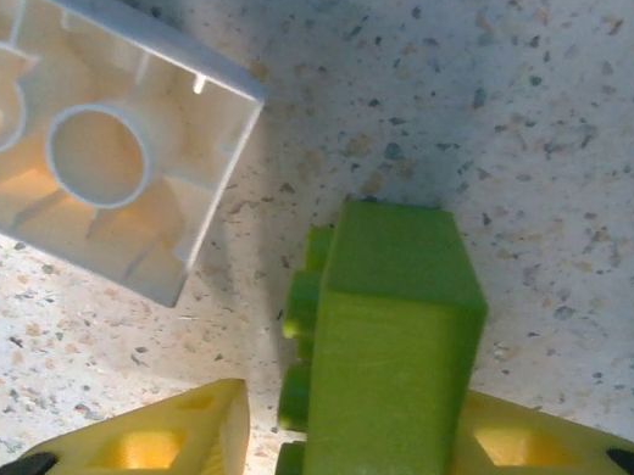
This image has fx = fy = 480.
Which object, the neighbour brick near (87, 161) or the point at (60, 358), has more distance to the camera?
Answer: The point at (60, 358)
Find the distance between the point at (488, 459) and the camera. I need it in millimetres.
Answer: 62 millimetres
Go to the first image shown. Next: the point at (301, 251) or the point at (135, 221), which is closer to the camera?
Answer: The point at (135, 221)
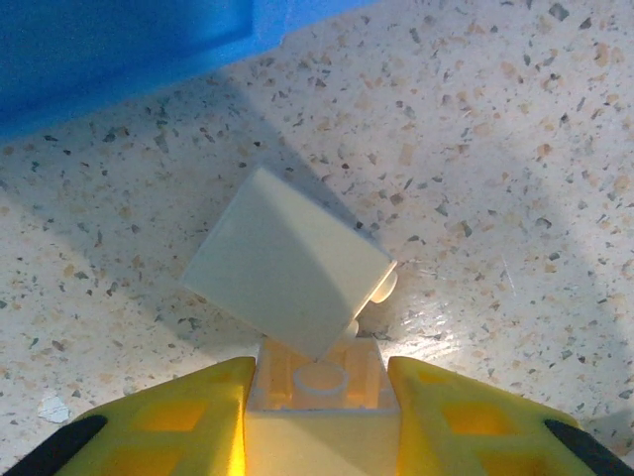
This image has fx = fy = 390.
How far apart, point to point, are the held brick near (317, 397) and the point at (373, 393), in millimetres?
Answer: 13 millimetres
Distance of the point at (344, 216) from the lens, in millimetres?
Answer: 100 millimetres
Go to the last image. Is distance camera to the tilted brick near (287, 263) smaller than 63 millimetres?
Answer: No
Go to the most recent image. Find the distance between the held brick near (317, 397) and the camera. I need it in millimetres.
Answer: 81 millimetres
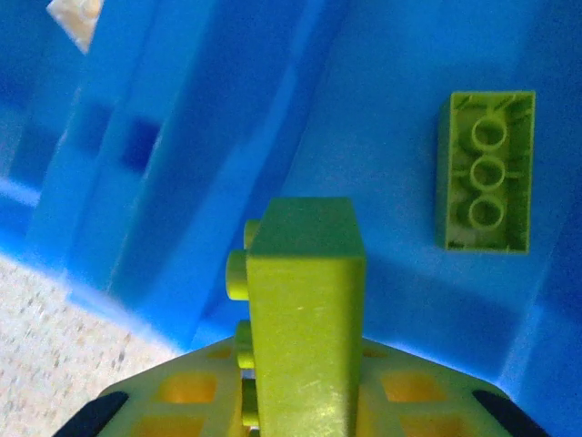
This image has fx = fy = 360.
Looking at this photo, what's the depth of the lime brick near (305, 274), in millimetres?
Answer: 57 millimetres
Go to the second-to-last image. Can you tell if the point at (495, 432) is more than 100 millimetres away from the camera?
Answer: No
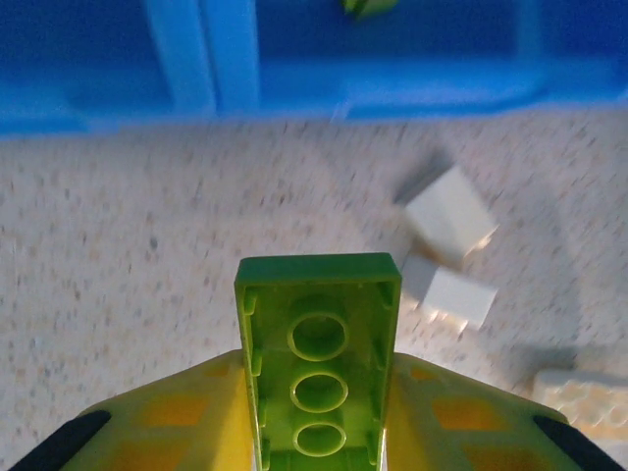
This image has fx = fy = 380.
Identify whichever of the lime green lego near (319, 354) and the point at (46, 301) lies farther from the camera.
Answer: The point at (46, 301)
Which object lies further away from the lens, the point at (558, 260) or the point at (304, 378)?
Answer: The point at (558, 260)
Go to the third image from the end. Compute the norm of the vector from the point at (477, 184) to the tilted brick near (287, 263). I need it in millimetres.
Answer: 54 millimetres
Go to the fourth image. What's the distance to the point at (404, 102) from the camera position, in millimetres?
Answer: 133 millimetres
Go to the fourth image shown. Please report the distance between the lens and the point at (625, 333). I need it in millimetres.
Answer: 222 millimetres
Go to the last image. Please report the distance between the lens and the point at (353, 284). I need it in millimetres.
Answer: 79 millimetres
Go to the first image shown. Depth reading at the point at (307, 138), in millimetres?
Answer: 79 millimetres
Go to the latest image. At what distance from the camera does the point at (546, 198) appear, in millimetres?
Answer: 201 millimetres
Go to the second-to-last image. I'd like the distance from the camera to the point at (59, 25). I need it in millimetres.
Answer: 194 millimetres
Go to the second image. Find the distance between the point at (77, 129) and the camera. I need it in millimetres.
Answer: 90 millimetres
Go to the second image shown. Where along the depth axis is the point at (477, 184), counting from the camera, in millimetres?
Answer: 100 millimetres
